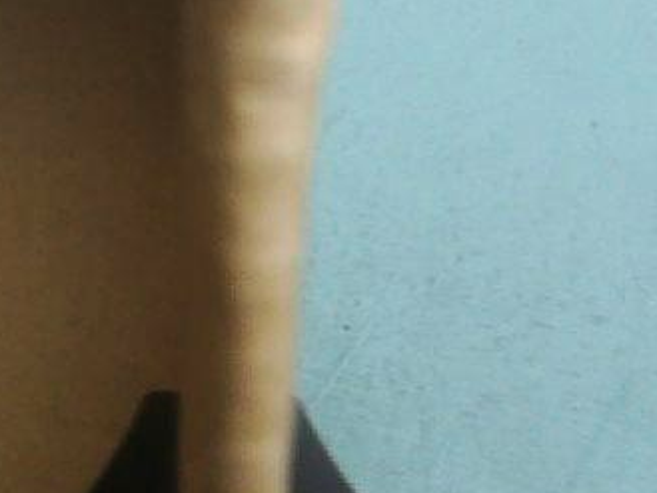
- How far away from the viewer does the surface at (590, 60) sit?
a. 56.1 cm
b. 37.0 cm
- b
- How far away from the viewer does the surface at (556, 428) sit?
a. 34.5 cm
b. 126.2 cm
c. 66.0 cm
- a
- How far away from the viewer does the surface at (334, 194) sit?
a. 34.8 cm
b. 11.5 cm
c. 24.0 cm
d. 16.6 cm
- a
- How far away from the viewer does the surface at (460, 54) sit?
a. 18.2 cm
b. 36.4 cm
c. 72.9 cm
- b
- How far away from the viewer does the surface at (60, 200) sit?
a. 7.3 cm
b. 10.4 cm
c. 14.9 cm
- c
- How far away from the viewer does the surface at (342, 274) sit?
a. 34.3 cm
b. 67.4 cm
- a
